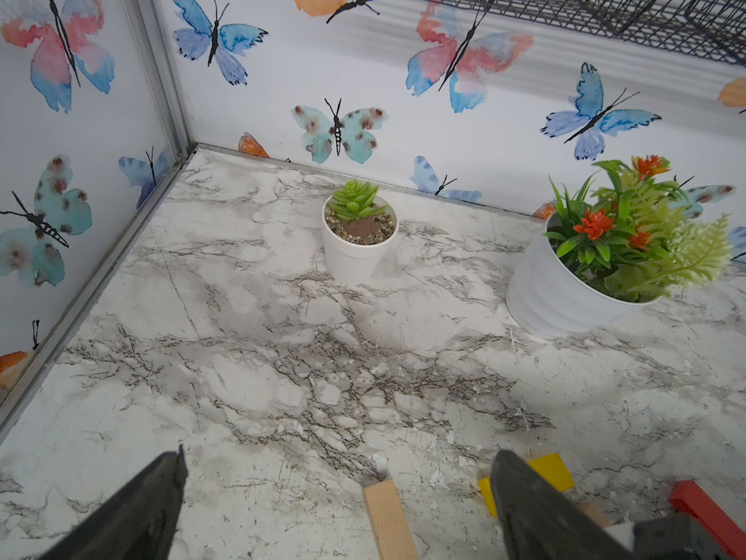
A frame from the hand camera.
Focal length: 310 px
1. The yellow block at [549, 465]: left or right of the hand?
Right for the yellow block at [549, 465].
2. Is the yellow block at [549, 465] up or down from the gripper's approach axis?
Move down.
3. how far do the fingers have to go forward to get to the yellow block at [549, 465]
Around 142 mm to go.
